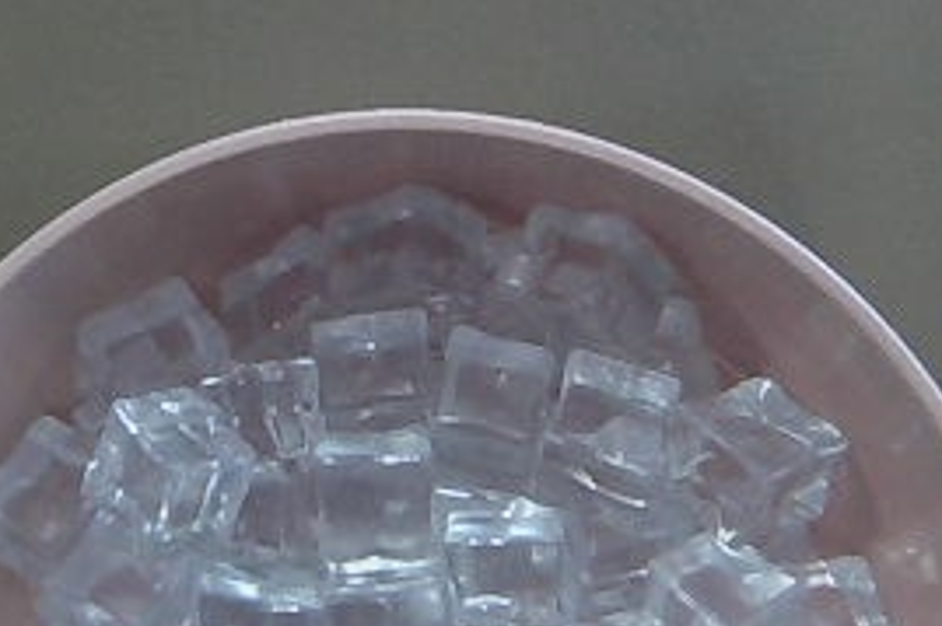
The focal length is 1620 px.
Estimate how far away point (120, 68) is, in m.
0.369
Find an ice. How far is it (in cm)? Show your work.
Pixel: (26, 505)
Edges: (4, 463), (75, 535)
Apparent span = sqrt((75 - 4)^2 + (535 - 463)^2) = 101 px
True span ≈ 2.0 cm
Distance = focal length * true span / apparent span = 1620 * 2.0 / 101 = 32.1 cm
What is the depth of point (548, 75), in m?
0.362
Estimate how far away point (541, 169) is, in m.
0.280
